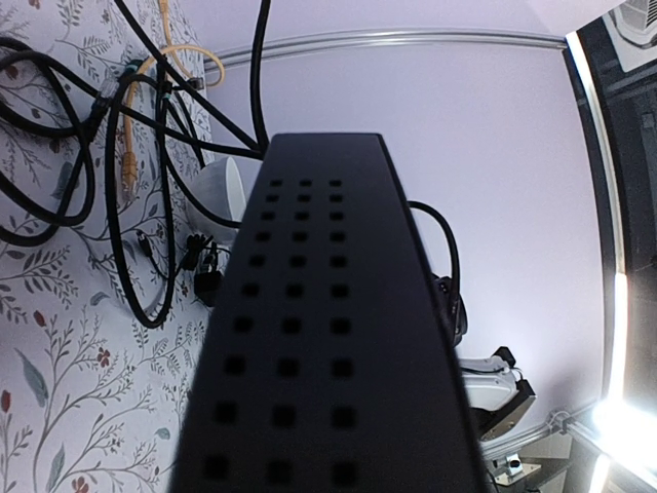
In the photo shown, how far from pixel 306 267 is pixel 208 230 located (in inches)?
15.34

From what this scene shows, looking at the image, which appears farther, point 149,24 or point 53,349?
point 149,24

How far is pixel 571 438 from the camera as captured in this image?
654mm

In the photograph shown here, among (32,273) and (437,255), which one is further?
(437,255)

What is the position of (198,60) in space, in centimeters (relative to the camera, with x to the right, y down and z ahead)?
(-23.8, -34.1, 56.8)

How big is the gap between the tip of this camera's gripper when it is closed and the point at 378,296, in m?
0.068

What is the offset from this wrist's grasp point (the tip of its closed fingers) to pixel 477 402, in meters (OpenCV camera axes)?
(0.186, 0.144, 0.276)

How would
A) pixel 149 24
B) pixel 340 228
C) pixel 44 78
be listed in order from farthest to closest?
pixel 149 24
pixel 44 78
pixel 340 228

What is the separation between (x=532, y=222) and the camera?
2.415ft

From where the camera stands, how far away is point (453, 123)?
714mm

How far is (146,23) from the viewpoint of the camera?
1.047 ft

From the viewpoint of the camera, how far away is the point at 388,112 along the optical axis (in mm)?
704

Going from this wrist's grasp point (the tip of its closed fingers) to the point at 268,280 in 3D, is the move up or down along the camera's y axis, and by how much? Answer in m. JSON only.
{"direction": "up", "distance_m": 0.047}

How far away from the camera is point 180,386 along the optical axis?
0.961 feet

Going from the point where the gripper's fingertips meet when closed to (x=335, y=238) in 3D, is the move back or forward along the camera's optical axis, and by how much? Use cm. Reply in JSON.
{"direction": "back", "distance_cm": 4.1}

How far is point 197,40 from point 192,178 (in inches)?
12.92

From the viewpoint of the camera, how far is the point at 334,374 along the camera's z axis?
3.5cm

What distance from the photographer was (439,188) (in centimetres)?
71.7

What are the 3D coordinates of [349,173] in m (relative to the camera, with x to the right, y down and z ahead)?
(0.005, -0.013, 0.066)

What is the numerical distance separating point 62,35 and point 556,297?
1.005m

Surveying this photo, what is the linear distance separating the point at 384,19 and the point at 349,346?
0.784 meters

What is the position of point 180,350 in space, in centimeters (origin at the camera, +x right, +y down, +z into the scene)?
(-14.4, 10.8, 31.6)

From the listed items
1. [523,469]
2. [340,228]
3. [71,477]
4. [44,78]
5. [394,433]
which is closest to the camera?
[394,433]

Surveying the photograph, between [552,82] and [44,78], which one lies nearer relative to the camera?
[44,78]

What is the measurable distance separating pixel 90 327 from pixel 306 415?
0.694ft

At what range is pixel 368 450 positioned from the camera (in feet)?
0.096

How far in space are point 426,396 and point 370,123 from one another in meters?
0.724
